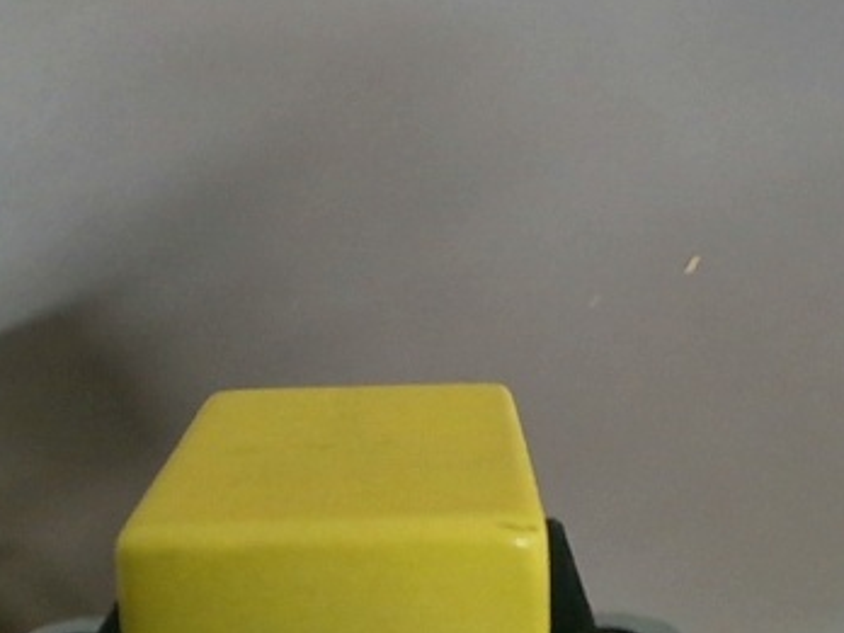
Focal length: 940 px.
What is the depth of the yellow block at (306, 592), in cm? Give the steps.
Actual size ≈ 5.2 cm
Edges: (120, 592), (546, 592)
Apparent size = 546 - 120 = 426 px
Distance = focal length * actual size / apparent size = 940 * 5.2 / 426 = 11.5 cm
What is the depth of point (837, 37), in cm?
38.2
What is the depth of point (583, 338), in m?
0.420
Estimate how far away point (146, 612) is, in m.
0.114
